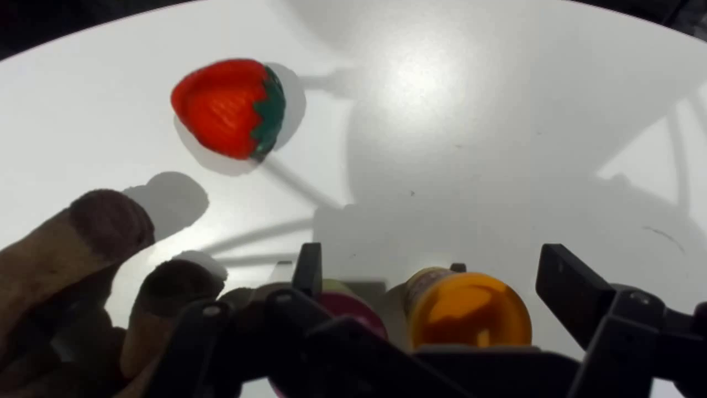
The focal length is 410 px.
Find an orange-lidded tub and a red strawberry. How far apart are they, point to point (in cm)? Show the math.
Orange-lidded tub: at (470, 312), depth: about 16.4 cm
Red strawberry: at (226, 108), depth: about 17.4 cm
Offset in the image plane: about 13.2 cm
Depth offset = 17.4 - 16.4 = 1.0 cm
Distance = sqrt(offset in the image plane^2 + depth offset^2) = sqrt(13.2^2 + 1.0^2) = 13.2 cm
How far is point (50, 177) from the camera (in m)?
0.202
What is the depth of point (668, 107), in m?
0.229
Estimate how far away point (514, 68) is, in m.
0.219
